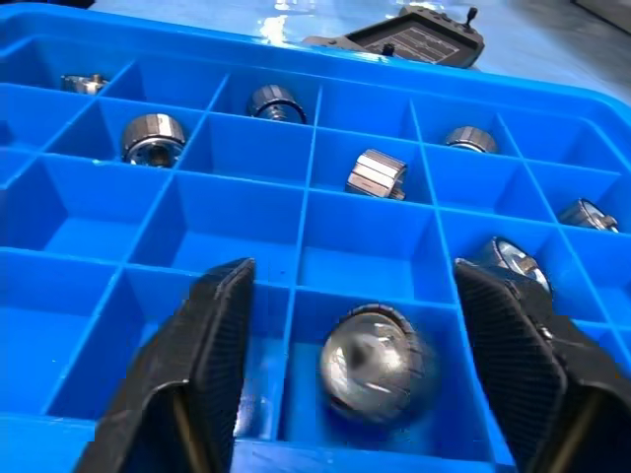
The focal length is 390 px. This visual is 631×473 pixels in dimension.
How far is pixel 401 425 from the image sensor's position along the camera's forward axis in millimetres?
110

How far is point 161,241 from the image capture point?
152 mm

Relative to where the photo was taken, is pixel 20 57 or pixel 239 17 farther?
pixel 239 17

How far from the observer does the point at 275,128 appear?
19.2cm

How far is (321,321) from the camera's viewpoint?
0.449ft

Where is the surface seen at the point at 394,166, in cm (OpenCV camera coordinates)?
(3.8, -3.2, 17.6)

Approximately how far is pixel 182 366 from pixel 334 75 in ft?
0.63

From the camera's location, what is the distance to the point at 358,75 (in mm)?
215

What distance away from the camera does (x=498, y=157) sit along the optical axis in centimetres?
19.6

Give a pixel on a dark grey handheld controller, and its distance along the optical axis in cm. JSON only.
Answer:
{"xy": [414, 38], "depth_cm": 35.8}

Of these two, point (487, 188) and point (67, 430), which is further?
point (487, 188)

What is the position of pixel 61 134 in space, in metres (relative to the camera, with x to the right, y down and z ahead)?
(-0.108, -0.045, 0.169)

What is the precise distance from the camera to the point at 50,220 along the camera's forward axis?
0.540 feet

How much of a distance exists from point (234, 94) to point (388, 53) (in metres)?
0.11

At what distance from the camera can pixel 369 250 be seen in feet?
0.59

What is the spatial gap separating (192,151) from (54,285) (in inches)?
3.08

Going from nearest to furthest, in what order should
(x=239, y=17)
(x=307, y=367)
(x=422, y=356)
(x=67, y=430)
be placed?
(x=67, y=430), (x=422, y=356), (x=307, y=367), (x=239, y=17)

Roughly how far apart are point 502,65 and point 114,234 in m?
0.42
